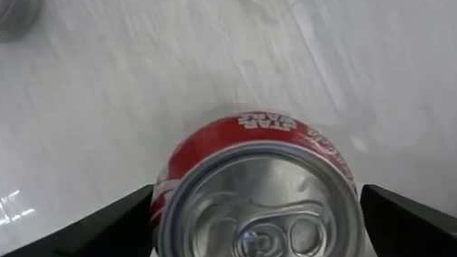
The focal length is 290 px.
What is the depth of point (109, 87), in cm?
19.0
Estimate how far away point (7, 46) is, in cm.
18.2
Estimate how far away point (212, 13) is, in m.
0.18
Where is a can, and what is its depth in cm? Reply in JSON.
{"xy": [258, 217], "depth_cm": 7.7}
